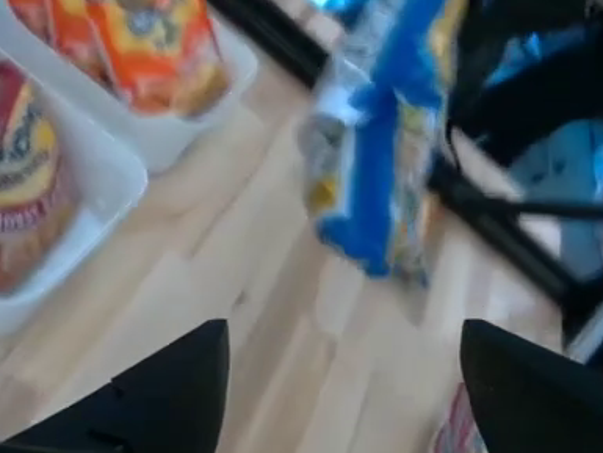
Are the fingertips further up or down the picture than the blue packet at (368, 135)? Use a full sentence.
The fingertips are further down in the picture.
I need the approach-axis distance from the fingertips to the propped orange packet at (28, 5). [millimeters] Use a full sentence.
The approach-axis offset between the TCP and the propped orange packet at (28, 5) is 311 millimeters.
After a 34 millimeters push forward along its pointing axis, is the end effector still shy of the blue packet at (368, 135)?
Yes
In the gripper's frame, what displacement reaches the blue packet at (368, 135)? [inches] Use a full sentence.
In the gripper's frame, the offset from the fingertips to the blue packet at (368, 135) is 0.5 inches to the right, 1.4 inches up and 3.3 inches forward.
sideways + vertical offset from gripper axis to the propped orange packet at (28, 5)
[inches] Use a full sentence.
The in-plane displacement from the gripper axis to the propped orange packet at (28, 5) amounts to 8.3 inches to the left and 4.0 inches up.
